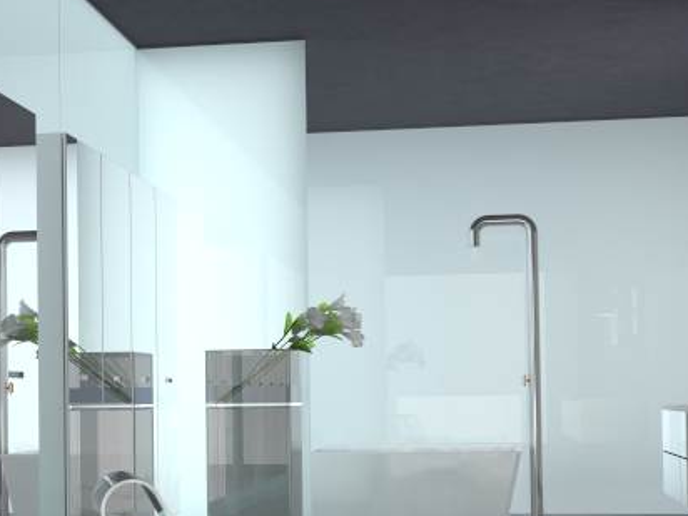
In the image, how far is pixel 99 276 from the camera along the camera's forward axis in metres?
8.30

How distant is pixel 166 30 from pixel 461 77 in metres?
2.92

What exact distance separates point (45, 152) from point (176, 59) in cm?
344

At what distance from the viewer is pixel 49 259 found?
768cm

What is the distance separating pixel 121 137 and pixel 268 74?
1217mm

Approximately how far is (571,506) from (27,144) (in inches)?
337

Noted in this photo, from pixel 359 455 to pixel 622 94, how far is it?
12.9 ft

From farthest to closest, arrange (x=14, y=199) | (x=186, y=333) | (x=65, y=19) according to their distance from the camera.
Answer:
(x=186, y=333)
(x=65, y=19)
(x=14, y=199)

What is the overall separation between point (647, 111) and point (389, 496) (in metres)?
4.36

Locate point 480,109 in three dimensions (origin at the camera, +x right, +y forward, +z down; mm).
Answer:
(1240, 13887, -1359)

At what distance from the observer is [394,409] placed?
47.4 ft

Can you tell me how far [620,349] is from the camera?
14.3 meters

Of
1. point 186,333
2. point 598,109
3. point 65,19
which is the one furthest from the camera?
point 598,109

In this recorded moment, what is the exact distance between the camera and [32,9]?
8.54 m

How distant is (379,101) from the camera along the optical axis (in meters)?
13.4

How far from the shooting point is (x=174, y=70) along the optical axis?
11030 mm

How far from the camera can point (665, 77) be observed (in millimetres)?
12724

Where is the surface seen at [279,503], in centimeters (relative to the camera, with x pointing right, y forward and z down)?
(-43, 987, 165)

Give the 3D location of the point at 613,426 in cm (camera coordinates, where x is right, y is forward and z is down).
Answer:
(256, 1425, 161)

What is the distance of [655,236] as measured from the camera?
1436 cm

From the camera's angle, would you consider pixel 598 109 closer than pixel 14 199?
No

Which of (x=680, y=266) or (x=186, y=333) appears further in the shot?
(x=680, y=266)
